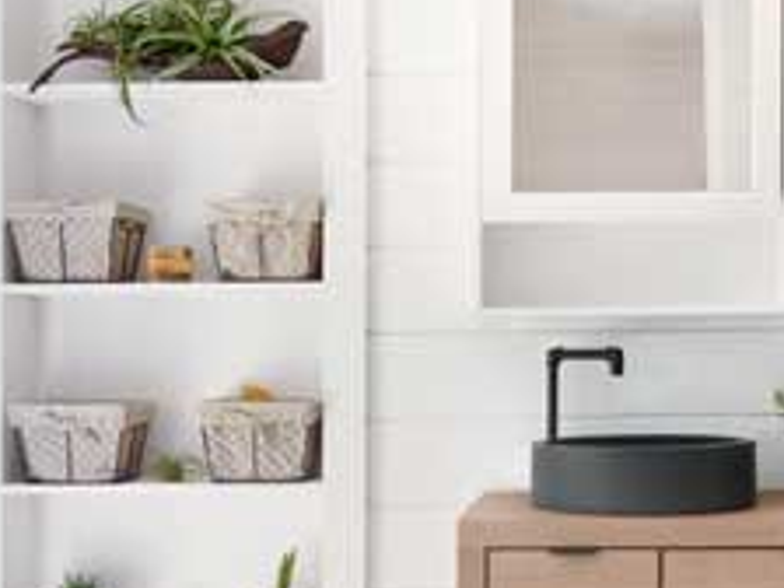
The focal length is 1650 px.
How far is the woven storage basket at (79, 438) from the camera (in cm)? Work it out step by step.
Opposite edges: (8, 433), (149, 433)
True span ≈ 27.1 cm
Apparent span = 149 - 8 = 141 px
Distance from the camera = focal length × true span / apparent span = 1650 × 27.1 / 141 = 317.1 cm
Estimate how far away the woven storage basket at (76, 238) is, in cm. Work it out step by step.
Opposite edges: (5, 241), (146, 241)
True span ≈ 26.9 cm
Apparent span = 146 - 5 = 141 px
Distance from the camera = focal length × true span / apparent span = 1650 × 26.9 / 141 = 314.8 cm
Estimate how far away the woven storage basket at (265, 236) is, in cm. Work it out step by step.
Opposite edges: (207, 239), (322, 239)
True span ≈ 21.9 cm
Apparent span = 322 - 207 = 115 px
Distance from the camera = focal length × true span / apparent span = 1650 × 21.9 / 115 = 314.2 cm
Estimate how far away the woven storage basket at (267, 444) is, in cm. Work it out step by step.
Opposite edges: (199, 438), (322, 438)
True span ≈ 23.5 cm
Apparent span = 322 - 199 = 123 px
Distance from the camera = focal length × true span / apparent span = 1650 × 23.5 / 123 = 315.2 cm
